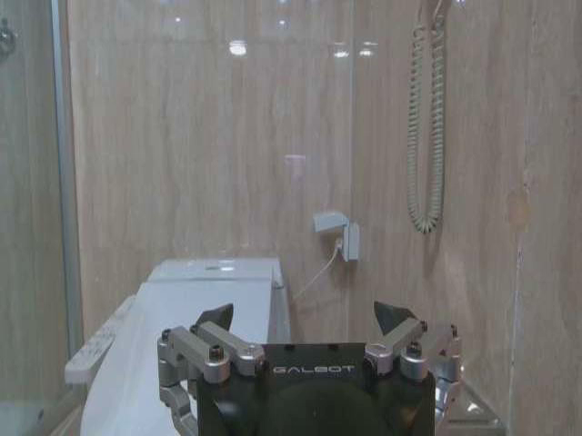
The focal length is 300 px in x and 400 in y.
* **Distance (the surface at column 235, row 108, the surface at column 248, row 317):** 59.5 cm
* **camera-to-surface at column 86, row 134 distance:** 103.6 cm
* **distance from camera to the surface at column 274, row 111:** 106.6 cm
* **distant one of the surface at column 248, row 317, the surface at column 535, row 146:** the surface at column 248, row 317
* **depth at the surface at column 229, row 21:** 104.2 cm
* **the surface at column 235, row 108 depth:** 105.8 cm
